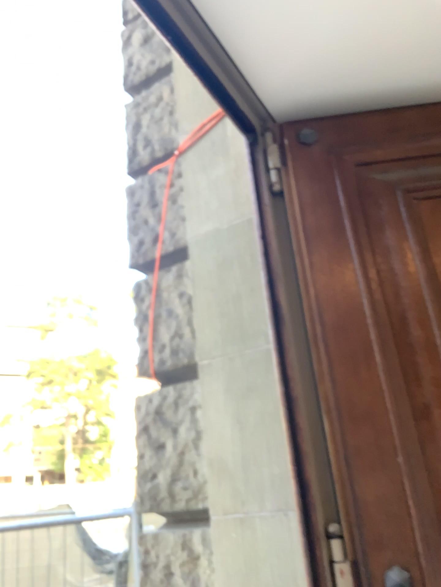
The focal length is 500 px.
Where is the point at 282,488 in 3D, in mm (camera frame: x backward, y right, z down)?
(-1503, 190, 606)

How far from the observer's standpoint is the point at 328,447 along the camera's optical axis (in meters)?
1.30

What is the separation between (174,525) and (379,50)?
5.75ft

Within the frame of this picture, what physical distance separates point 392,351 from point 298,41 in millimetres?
931

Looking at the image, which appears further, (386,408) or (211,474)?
(211,474)

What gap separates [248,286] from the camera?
69.6 inches

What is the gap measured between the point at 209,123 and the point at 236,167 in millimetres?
297

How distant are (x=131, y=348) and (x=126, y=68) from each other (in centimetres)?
151

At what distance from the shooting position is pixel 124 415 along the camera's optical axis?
208cm

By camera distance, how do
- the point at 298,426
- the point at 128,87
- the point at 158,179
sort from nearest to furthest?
the point at 298,426 → the point at 158,179 → the point at 128,87

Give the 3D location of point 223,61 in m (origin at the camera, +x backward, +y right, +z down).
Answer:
(-1.50, 0.01, -0.68)

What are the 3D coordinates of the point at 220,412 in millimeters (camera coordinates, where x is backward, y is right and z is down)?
(-1697, 4, 427)

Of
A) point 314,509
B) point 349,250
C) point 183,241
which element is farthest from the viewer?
point 183,241

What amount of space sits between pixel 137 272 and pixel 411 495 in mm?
1408

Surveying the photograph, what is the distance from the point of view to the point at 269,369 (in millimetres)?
1640

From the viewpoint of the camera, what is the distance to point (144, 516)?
189cm

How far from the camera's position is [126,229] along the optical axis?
90.9 inches

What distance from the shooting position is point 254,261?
5.73 ft

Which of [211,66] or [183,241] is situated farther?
[183,241]

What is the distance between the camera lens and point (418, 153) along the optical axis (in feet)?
5.14

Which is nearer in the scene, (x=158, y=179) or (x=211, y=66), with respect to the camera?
(x=211, y=66)

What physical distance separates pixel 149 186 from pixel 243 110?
0.76 meters

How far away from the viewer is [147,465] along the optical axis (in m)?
1.90
